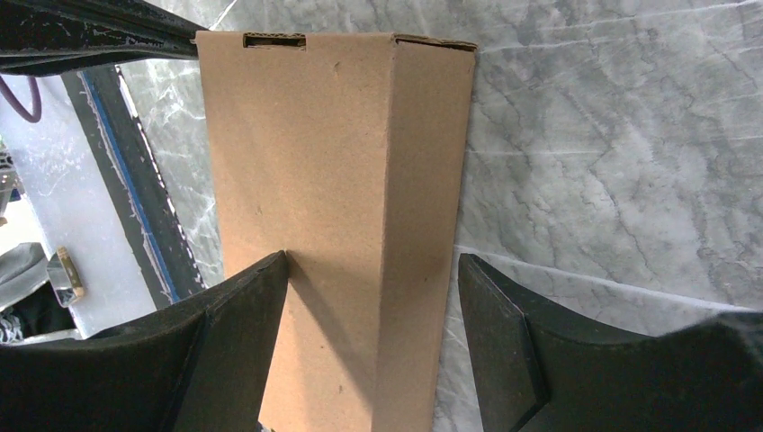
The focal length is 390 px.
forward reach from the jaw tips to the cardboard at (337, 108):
0.015 meters
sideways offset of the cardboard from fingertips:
Left by 0.009 meters
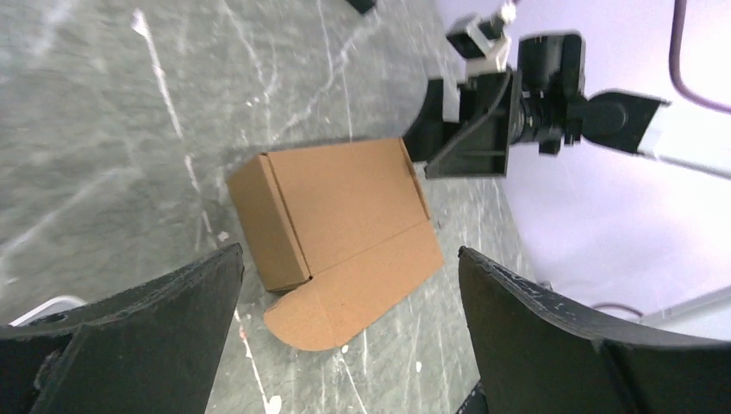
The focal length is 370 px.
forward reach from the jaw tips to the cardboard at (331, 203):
0.103 meters
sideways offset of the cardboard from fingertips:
Left by 0.020 meters
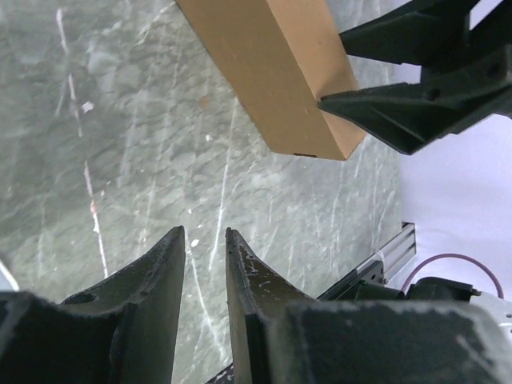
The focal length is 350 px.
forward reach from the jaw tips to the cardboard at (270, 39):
0.163 meters
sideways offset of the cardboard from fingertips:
Right by 0.042 meters
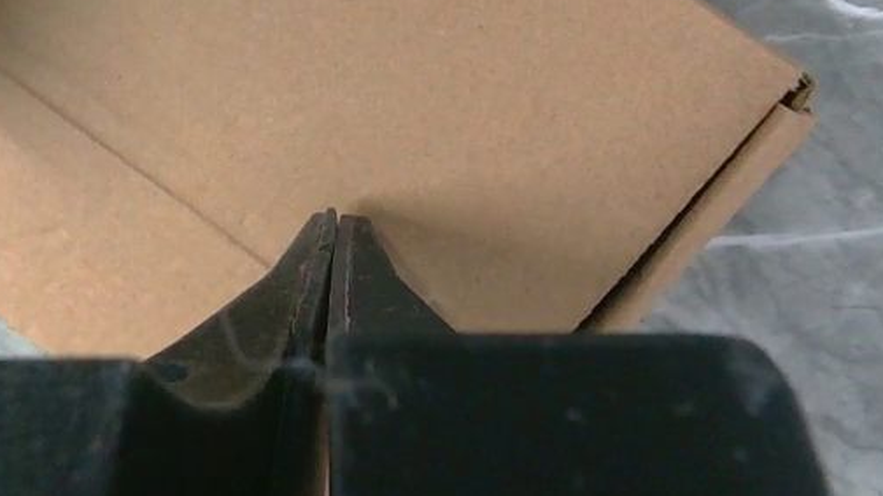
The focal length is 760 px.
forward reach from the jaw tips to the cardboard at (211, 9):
0.034 meters
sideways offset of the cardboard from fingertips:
Left by 0.026 meters
